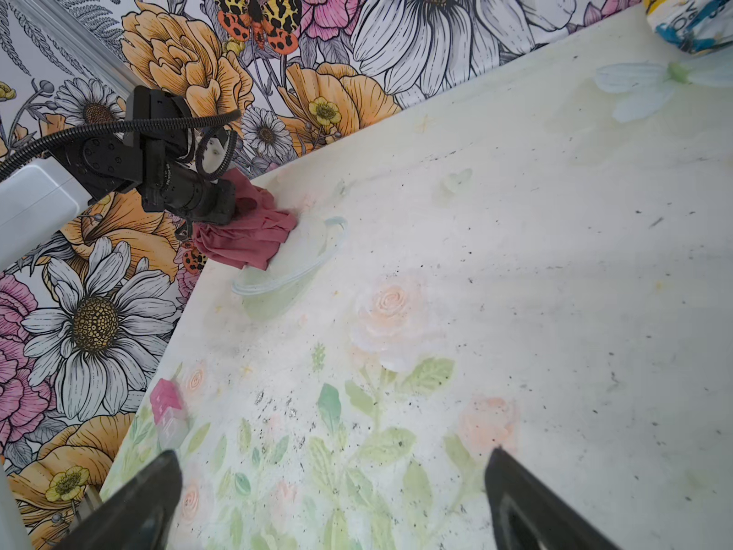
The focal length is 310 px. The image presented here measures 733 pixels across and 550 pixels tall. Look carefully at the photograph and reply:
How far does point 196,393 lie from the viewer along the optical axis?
1.577ft

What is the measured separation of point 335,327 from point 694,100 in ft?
1.224

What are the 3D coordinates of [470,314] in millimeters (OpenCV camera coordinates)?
(95, 36, 300)

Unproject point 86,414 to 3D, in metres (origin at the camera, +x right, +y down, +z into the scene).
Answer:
(-0.558, 0.260, 0.541)

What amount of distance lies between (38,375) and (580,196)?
84.1 cm

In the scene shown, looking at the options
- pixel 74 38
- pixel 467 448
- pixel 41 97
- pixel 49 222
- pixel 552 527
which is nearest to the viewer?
pixel 552 527

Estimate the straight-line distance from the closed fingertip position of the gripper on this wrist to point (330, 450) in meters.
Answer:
0.245

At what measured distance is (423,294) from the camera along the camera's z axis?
338mm

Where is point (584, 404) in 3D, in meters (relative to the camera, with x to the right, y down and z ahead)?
(0.149, 0.084, 0.228)

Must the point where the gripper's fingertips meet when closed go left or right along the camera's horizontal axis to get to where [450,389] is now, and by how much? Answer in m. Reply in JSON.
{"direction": "right", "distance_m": 0.084}

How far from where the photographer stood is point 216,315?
0.560 m

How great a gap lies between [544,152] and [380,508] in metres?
0.356

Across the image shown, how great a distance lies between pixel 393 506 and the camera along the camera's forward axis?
0.255 metres

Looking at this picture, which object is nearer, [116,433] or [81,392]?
[81,392]

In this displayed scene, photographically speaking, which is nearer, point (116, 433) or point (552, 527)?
point (552, 527)

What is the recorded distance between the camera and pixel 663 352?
221 millimetres

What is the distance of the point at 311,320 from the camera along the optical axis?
1.348 feet

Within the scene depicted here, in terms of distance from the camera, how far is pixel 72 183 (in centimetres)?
29.3

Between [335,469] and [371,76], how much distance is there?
0.535 meters

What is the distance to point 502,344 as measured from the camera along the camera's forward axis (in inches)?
10.76

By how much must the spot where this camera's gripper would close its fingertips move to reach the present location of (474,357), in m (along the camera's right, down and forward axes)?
(0.105, 0.014, 0.189)

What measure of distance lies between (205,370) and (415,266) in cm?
39.3

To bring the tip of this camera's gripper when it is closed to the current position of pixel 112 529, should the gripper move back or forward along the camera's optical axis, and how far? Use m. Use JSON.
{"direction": "back", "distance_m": 0.034}

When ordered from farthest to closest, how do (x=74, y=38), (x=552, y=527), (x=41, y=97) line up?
(x=74, y=38)
(x=41, y=97)
(x=552, y=527)

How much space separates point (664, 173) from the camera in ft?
0.900

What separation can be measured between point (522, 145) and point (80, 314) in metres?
0.780
